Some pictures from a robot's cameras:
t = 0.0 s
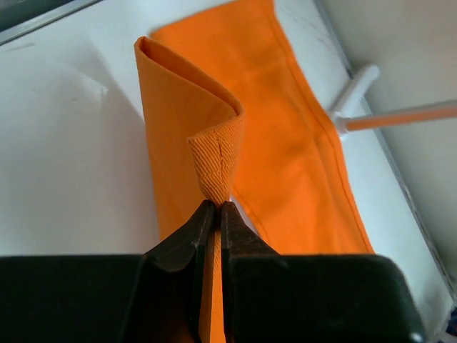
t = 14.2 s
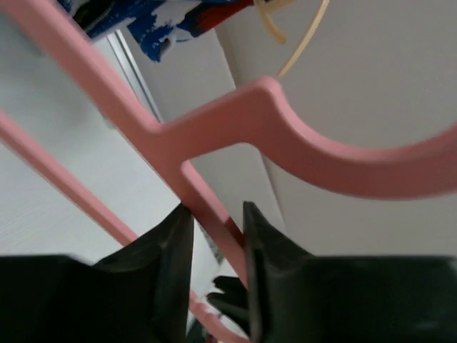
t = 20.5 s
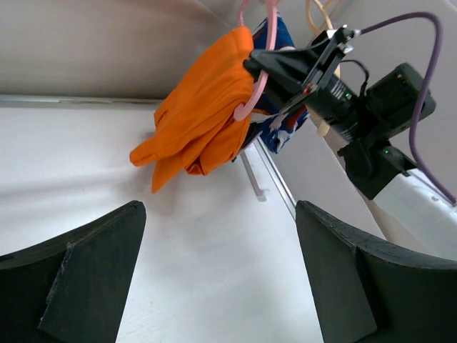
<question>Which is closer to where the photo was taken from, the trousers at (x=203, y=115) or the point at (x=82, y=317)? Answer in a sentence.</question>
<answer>Of the trousers at (x=203, y=115) and the point at (x=82, y=317), the one in front from the camera's view is the point at (x=82, y=317).</answer>
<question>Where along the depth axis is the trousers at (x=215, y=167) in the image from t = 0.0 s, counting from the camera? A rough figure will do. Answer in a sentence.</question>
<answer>The trousers at (x=215, y=167) in the image from t = 0.0 s lies at roughly 14 cm from the camera.</answer>
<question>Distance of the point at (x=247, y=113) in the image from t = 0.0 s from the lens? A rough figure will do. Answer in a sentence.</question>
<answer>The picture puts the point at (x=247, y=113) in the image from t = 0.0 s at a depth of 42 cm.</answer>
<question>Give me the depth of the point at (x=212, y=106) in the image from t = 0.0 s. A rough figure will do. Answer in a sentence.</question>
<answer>The camera sees the point at (x=212, y=106) in the image from t = 0.0 s at a depth of 18 cm.</answer>
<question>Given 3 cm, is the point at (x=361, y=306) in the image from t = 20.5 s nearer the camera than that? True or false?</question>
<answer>false</answer>
